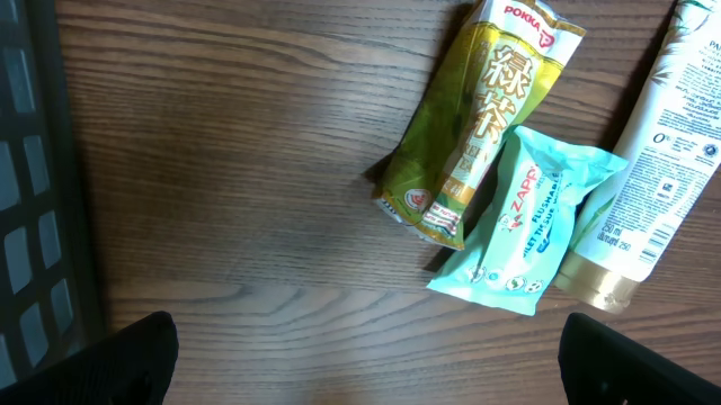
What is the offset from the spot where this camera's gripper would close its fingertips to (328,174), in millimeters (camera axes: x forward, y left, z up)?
(137, 20, 52)

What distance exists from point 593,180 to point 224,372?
0.932ft

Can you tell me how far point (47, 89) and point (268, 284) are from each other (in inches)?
6.34

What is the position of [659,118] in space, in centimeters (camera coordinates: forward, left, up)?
(21.5, -17.7, 5.1)

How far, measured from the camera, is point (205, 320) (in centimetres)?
25.3

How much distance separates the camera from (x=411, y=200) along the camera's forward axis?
187 millimetres

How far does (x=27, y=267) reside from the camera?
0.516ft

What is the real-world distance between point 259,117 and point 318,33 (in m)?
0.059

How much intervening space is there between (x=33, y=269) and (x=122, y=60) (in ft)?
0.386

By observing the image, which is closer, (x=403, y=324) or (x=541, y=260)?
(x=541, y=260)

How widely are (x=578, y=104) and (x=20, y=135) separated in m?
0.300

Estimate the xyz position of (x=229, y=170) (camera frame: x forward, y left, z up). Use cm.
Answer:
(22.5, 8.2, 2.1)

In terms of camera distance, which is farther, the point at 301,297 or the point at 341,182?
the point at 301,297

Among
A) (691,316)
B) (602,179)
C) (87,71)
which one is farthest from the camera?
(691,316)

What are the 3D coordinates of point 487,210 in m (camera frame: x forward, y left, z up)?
(0.233, -0.080, -0.004)

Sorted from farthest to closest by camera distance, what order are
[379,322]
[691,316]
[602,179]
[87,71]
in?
1. [691,316]
2. [379,322]
3. [602,179]
4. [87,71]

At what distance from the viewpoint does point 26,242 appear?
15.8cm

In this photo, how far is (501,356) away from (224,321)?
0.700 ft

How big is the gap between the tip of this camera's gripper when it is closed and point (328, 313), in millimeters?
173

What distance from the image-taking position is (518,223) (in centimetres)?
21.8

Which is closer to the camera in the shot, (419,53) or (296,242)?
(419,53)

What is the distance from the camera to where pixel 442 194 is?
0.177 meters

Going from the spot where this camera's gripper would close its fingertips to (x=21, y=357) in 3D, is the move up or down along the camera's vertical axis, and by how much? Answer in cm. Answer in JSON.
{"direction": "down", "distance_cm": 3.1}

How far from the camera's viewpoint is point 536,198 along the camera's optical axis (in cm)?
21.4

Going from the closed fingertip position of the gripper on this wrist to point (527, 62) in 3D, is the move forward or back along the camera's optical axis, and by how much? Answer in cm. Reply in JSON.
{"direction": "forward", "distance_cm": 7.6}

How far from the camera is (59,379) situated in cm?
6.1

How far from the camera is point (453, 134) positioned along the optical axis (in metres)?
0.188
